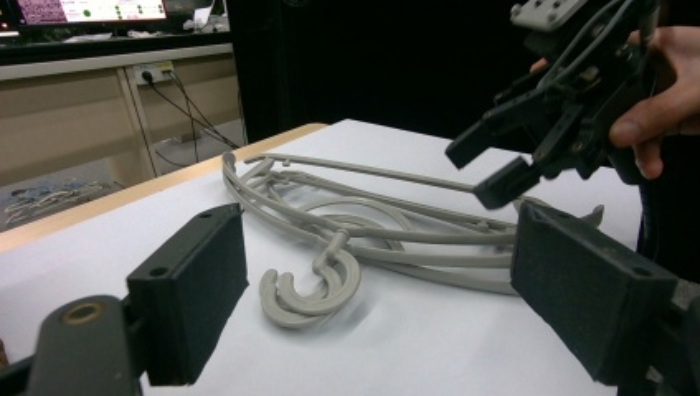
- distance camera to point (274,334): 0.26m
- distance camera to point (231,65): 1.69m
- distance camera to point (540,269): 0.09m
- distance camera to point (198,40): 1.15m
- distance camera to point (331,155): 0.55m
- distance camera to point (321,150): 0.57m
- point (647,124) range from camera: 0.21m
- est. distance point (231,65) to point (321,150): 1.35m
